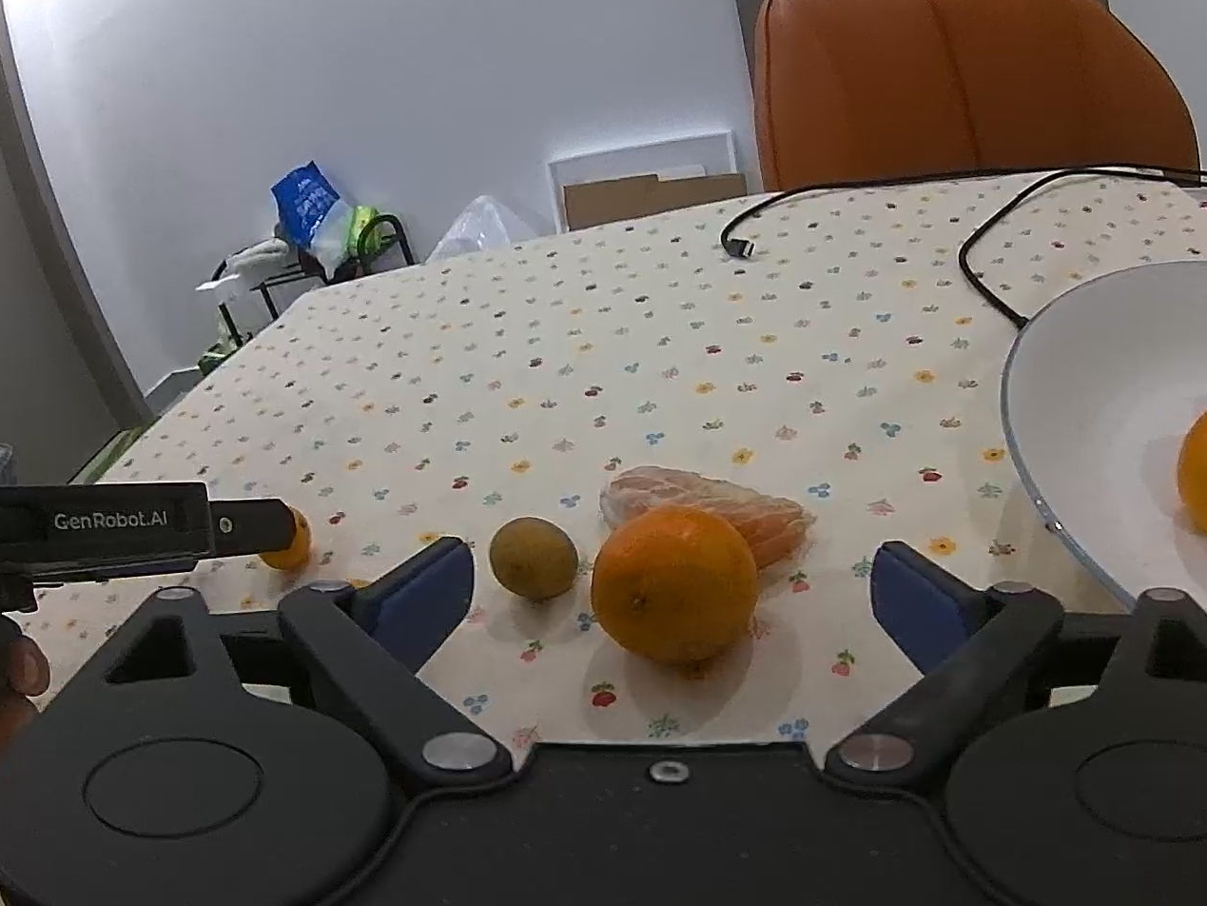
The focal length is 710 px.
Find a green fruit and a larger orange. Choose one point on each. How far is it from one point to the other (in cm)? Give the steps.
Green fruit: pixel (535, 558), depth ≈ 20.5 cm
Larger orange: pixel (673, 580), depth ≈ 16.6 cm
Offset in the image plane ≈ 4.1 cm
Depth offset = 20.5 − 16.6 = 3.9 cm
Straight-line distance = √(offset in the image plane² + depth offset²) = √(4.1² + 3.9²) = 5.7 cm
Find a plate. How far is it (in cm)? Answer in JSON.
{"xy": [1122, 361], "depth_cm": 21.8}
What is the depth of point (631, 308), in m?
0.377
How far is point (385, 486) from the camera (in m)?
0.282
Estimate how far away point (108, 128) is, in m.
1.798
